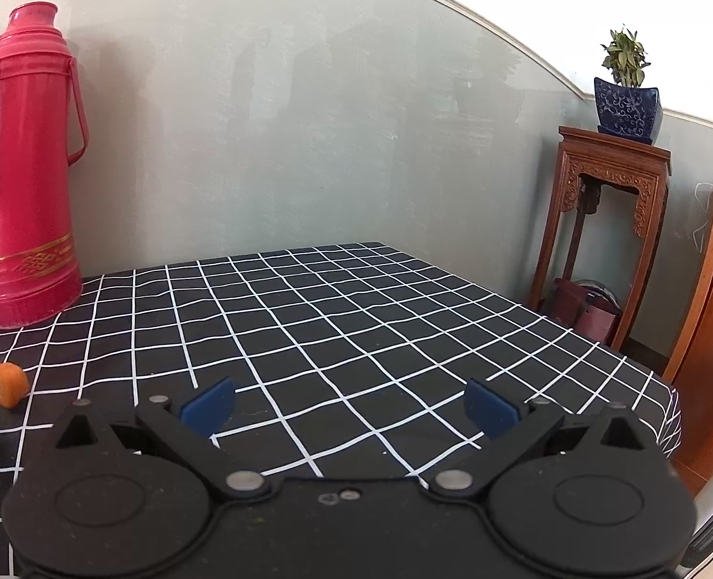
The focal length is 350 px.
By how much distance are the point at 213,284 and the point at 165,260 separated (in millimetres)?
122

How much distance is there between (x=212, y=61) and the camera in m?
0.39

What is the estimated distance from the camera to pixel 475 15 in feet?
1.92

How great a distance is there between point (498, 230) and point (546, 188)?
0.892 feet

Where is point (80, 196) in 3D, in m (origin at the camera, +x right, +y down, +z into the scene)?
(-0.363, -0.125, 0.351)

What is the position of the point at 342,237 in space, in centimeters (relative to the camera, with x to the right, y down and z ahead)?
(-2.3, -9.0, 60.9)

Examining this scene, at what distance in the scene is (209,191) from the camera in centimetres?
45.7

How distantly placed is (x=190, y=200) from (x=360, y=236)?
0.30 m

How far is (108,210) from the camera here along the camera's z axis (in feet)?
1.25

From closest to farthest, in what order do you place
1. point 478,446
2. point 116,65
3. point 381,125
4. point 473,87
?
point 478,446 < point 116,65 < point 381,125 < point 473,87

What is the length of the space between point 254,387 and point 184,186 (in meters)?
0.34

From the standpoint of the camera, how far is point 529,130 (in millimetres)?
807

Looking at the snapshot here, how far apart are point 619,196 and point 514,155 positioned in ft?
1.46

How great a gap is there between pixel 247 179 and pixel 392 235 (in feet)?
0.98

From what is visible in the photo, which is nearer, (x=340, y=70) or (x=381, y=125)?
(x=340, y=70)

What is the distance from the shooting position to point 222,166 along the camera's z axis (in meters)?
0.46

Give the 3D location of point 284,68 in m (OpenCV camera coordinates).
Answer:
(-0.106, -0.331, 0.448)

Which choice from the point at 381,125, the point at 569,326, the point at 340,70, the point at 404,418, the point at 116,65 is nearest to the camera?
the point at 404,418

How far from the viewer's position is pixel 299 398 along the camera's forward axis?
22.8cm

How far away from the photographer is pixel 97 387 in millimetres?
197

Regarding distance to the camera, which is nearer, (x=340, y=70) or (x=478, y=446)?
(x=478, y=446)

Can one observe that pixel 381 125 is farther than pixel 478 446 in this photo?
Yes

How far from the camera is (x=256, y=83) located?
1.427 ft
